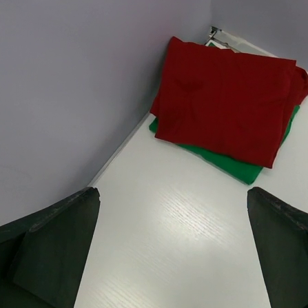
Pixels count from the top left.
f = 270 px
By how much should the gripper move forward to bring its tips level with the folded green t-shirt at [237, 168]? Report lengths in mm.
=> 207 millimetres
gripper to the dark red t-shirt at [225, 99]: go left or go right?
=> Right
Is the folded green t-shirt at [237, 168] to the gripper's left or to its right?
=> Right
How far does the arm still need to advance before the fingertips are even with the dark red t-shirt at [225, 99]? Report lengths in mm.
=> 288 millimetres
